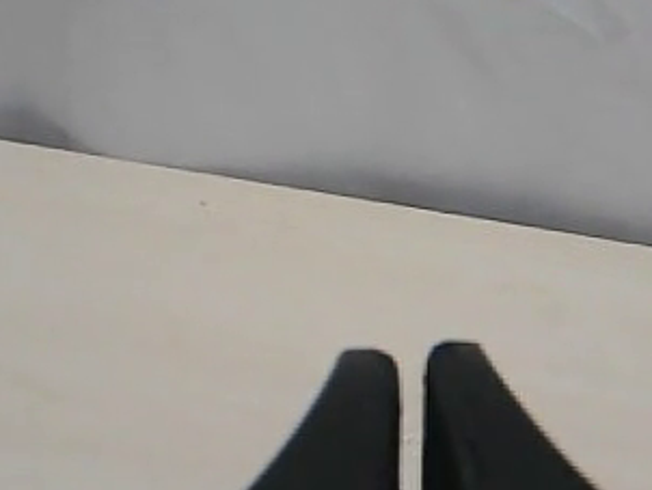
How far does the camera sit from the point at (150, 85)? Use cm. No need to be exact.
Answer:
60 cm
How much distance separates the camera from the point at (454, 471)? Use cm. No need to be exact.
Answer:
9 cm
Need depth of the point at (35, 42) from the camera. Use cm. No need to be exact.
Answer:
59 cm
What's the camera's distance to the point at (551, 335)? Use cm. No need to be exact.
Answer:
55 cm
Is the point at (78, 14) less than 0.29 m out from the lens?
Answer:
no
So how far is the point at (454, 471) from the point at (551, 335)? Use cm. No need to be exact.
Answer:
48 cm
